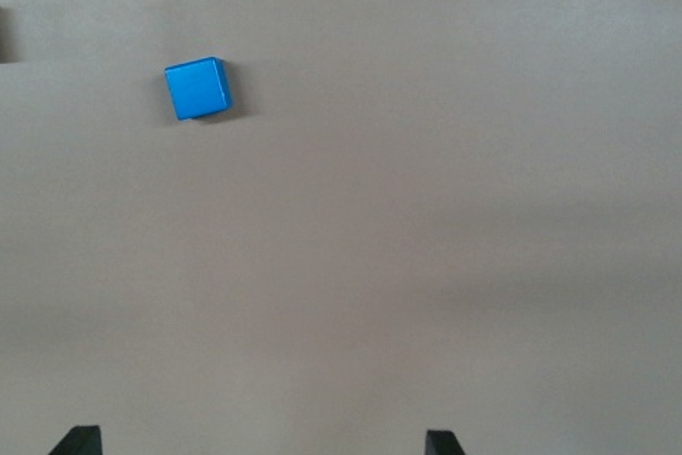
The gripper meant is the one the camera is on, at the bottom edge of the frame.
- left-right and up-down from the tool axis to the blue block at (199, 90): 8.7 centimeters to the left / 16.2 centimeters up
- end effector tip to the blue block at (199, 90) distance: 42.3 centimeters
